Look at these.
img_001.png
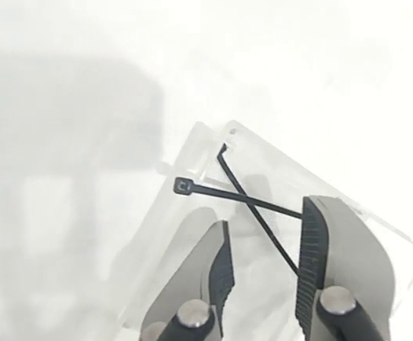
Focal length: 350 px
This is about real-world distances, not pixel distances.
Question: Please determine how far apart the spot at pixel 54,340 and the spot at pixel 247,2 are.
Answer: 6.0 inches

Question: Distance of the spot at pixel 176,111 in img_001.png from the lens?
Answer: 5.7 inches

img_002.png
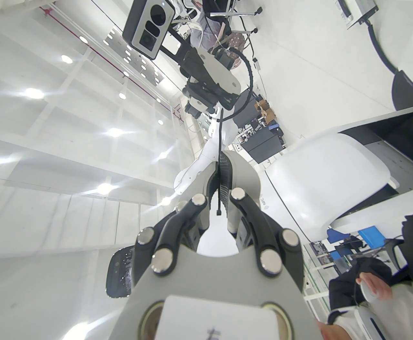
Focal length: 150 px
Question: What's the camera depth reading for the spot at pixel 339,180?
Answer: 11.5 inches

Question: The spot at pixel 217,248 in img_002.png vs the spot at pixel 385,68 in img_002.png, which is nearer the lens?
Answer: the spot at pixel 217,248 in img_002.png

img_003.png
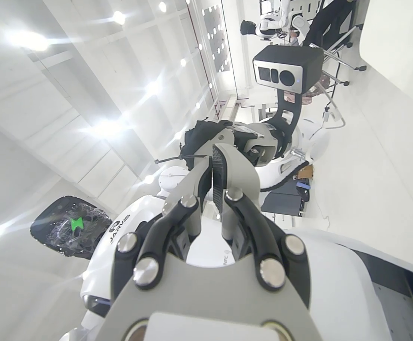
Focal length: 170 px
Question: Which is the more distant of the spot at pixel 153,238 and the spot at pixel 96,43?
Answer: the spot at pixel 96,43

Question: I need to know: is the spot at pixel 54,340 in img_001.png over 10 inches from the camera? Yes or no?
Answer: no

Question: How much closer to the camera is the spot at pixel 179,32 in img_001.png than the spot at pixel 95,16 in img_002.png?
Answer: 192.7 inches

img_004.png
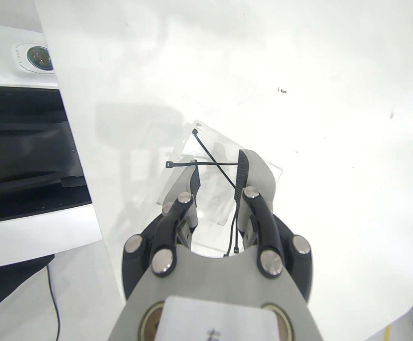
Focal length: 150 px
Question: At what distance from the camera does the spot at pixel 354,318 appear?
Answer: 11.3 inches

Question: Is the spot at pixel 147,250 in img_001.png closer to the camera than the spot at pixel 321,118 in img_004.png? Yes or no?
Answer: yes

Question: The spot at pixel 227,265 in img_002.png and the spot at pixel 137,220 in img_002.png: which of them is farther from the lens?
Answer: the spot at pixel 137,220 in img_002.png

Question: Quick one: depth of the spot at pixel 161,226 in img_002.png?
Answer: 3.1 inches

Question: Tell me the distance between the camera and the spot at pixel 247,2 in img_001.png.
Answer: 5.7 inches

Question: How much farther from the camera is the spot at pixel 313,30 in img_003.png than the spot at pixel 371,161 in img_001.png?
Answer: 59.2 inches

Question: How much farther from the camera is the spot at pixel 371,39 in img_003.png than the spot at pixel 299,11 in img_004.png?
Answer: 6.9 inches

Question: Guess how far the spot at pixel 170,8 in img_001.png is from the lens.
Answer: 5.6 inches

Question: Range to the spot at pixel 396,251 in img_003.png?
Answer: 50.1 inches

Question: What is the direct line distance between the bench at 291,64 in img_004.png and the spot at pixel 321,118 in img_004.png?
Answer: 3.1 inches

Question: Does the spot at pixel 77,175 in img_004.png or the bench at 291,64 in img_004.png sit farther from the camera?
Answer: the spot at pixel 77,175 in img_004.png

